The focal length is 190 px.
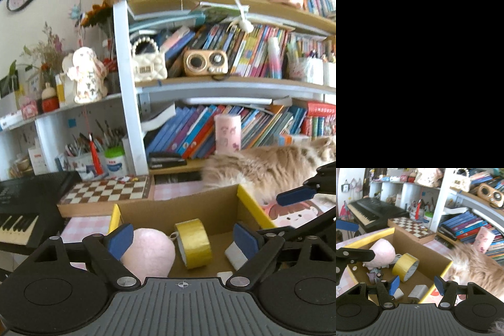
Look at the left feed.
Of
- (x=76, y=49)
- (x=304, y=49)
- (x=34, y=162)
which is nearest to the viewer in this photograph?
(x=304, y=49)

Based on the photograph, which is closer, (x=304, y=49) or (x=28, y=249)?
(x=28, y=249)

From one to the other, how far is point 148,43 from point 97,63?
0.170m

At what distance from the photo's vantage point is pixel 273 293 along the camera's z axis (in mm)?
45

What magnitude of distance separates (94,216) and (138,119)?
304mm

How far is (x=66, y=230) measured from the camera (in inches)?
17.63

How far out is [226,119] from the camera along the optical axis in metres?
0.552

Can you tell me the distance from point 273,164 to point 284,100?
1.252 ft

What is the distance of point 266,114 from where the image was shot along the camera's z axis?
61.2 cm

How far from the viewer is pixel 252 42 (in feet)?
1.682

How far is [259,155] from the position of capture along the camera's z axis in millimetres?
497

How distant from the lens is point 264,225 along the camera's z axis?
0.812 ft

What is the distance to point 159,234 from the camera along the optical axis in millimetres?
265

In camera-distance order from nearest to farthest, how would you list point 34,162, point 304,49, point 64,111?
1. point 304,49
2. point 34,162
3. point 64,111

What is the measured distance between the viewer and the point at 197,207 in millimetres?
343

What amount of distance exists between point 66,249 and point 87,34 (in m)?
0.836

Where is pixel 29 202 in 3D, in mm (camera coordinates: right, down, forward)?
(-483, 110, 533)

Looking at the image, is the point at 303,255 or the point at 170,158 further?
the point at 170,158

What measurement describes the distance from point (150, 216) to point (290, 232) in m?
0.253

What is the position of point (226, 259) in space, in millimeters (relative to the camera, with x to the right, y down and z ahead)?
(107, 168, 316)

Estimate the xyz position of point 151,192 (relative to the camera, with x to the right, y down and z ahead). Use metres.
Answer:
(-0.045, 0.070, 0.535)

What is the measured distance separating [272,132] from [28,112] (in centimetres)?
95.2

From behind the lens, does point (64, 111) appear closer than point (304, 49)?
No
